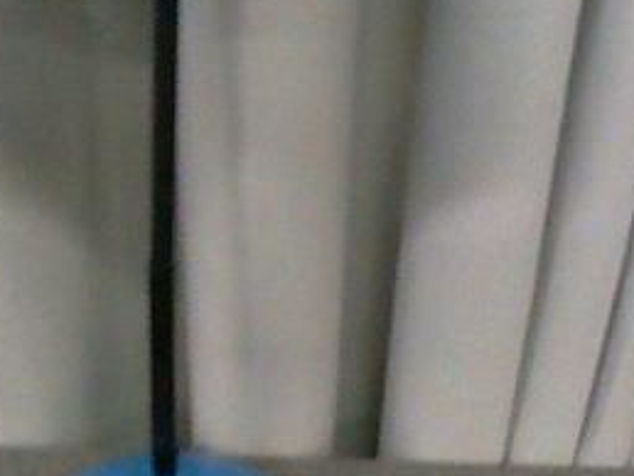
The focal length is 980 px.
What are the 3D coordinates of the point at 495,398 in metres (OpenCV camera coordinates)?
(0.088, 0.080, 0.478)

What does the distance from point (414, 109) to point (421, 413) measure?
15.6 centimetres

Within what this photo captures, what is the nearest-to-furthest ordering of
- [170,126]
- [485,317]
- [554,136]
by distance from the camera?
1. [170,126]
2. [554,136]
3. [485,317]

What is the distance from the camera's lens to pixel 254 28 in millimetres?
380

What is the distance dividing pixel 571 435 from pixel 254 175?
8.47 inches

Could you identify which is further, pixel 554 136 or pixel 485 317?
pixel 485 317

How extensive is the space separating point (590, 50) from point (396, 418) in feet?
0.700

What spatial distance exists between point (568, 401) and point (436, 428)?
6.7 centimetres

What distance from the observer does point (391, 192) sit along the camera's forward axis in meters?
0.461

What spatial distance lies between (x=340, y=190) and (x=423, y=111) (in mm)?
50

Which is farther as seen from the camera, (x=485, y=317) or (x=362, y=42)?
(x=485, y=317)

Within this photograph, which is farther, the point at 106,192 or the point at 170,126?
the point at 106,192

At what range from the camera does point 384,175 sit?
455mm

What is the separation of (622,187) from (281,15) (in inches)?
6.25

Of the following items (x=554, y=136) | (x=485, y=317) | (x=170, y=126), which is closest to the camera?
(x=170, y=126)

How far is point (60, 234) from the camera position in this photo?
1.548 feet

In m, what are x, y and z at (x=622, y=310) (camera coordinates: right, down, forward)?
(0.142, 0.034, 0.451)

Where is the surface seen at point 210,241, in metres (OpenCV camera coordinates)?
(-0.046, 0.002, 0.426)

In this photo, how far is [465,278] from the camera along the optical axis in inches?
17.39

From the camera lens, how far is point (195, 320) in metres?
0.449

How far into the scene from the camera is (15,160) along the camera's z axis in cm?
43.9

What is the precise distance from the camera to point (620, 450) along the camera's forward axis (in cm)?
49.7

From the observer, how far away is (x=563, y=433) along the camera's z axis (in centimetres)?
49.2
